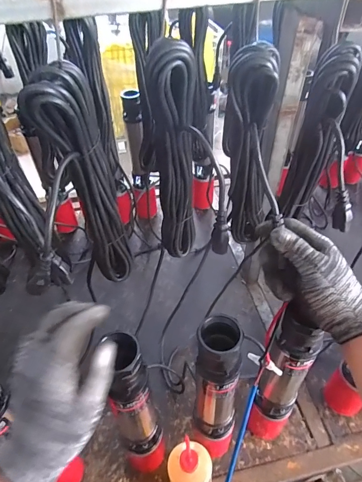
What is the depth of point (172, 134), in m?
0.442
